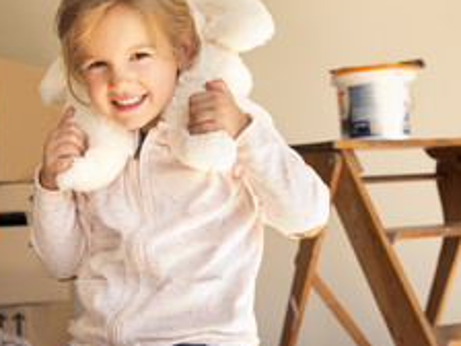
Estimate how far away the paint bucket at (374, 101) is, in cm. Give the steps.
Edges: (330, 74), (417, 74)
True size ≈ 17.9 cm
Size in pixels = 417 - 330 = 87 px
Focal length ≈ 720 px
Distance = focal length · true size / size in pixels = 720 · 17.9 / 87 = 148.1 cm
